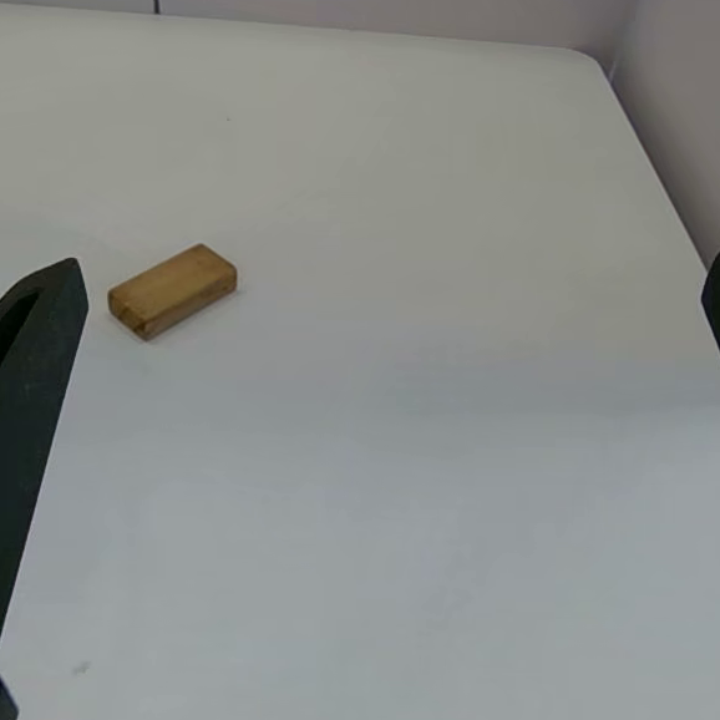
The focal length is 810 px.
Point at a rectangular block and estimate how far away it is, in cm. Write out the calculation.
Position in the image: (173, 290)
Endpoints: (118, 320), (226, 259)
Span in pixels = sqrt((226 - 118)**2 + (320 - 259)**2) = 124 px
True span ~ 6.3 cm
Depth = focal length * true span / span in pixels = 810 * 6.3 / 124 = 41.2 cm
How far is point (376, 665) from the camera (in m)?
0.269
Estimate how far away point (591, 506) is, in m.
0.327
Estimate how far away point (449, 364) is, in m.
0.387
